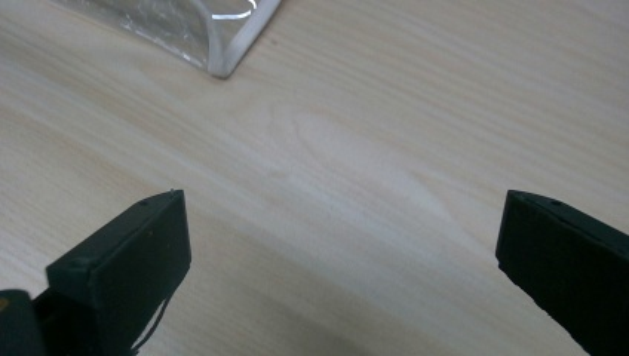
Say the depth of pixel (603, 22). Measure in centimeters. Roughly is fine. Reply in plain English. From the viewpoint of this photo, pixel (603, 22) is 25 cm away.
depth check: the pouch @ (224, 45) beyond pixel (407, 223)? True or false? True
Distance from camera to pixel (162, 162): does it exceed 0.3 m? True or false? False
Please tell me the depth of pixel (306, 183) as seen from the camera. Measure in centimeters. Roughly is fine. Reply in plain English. The camera sees pixel (306, 183) at a depth of 16 cm.
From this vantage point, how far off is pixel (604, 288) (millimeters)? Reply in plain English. Measured from the camera, pixel (604, 288) is 63 mm away.
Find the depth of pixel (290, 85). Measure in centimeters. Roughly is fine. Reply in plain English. Seen from the camera, pixel (290, 85) lies at a depth of 18 cm.
